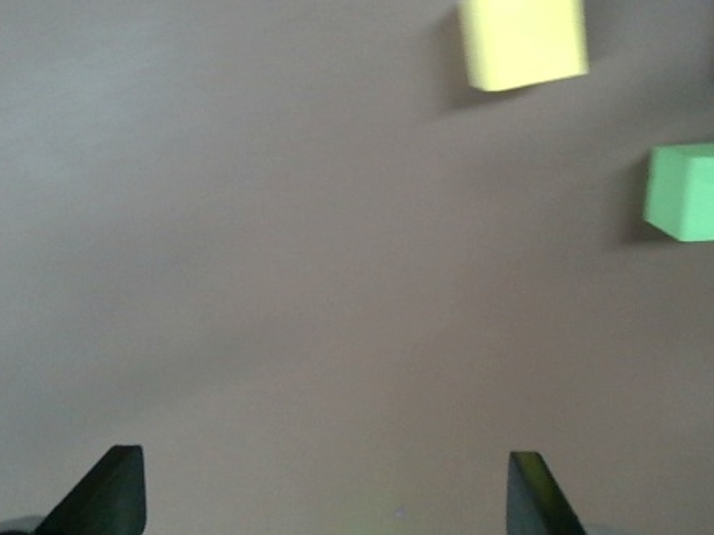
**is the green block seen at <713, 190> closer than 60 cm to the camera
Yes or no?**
Yes.

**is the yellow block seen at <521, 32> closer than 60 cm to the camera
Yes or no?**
Yes.

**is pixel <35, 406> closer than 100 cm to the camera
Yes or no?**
Yes.

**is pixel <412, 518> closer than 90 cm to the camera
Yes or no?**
Yes.

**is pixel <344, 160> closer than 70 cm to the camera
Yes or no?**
Yes.

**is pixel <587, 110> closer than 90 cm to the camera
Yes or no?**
Yes.

